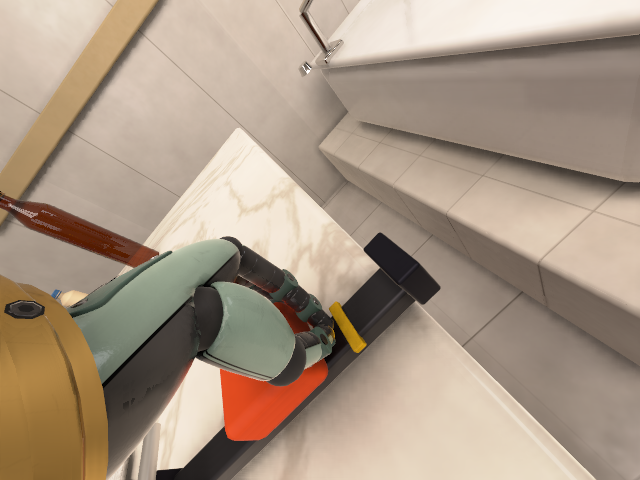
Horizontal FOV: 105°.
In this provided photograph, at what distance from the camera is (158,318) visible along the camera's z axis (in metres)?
0.057

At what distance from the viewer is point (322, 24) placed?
143.2cm

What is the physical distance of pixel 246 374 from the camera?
81 millimetres

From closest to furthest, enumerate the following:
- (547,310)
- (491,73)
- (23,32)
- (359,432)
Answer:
1. (359,432)
2. (491,73)
3. (547,310)
4. (23,32)

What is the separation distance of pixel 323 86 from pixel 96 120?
4.147ft

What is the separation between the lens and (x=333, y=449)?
5.80 inches

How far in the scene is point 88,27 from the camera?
1.099m

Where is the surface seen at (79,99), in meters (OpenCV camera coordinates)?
(-1.127, -0.659, 1.163)

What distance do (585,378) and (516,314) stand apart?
9.10 inches

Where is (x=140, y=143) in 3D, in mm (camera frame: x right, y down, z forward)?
(-994, -534, 1373)

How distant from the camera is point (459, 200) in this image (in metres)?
0.851

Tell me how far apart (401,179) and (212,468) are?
42.75 inches

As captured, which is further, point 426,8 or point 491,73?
point 426,8

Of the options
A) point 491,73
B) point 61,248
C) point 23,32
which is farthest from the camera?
point 61,248

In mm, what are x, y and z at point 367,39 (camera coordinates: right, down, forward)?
(181, -762, 943)

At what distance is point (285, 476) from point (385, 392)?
0.286 ft

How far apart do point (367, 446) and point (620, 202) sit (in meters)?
0.838

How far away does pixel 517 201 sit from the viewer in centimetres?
72.9

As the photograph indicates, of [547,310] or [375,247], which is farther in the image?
[547,310]

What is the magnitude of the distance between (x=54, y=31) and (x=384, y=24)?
1.393 meters

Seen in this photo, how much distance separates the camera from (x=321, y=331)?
0.415 ft

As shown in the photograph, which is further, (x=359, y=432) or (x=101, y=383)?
(x=359, y=432)

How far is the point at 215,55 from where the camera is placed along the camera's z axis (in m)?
1.314
